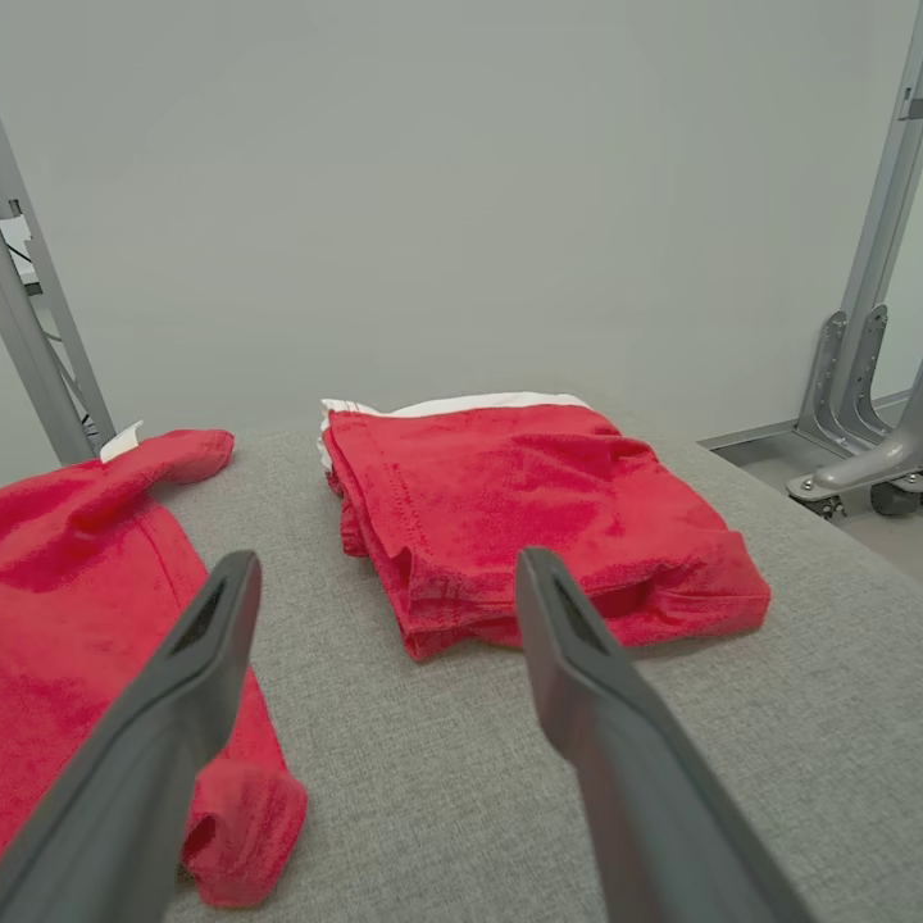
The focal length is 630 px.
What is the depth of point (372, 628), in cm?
23.8
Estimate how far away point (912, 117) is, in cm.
71.3
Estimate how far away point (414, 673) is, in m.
0.218
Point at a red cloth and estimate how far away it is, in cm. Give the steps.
Pixel: (467, 485)
Edges: (342, 537), (716, 513)
Size in the image = sqrt((716 - 342)^2 + (537 - 513)^2) = 375 px
True size ≈ 14.5 cm
Depth = focal length * true size / size in the image = 630 * 14.5 / 375 = 24.4 cm
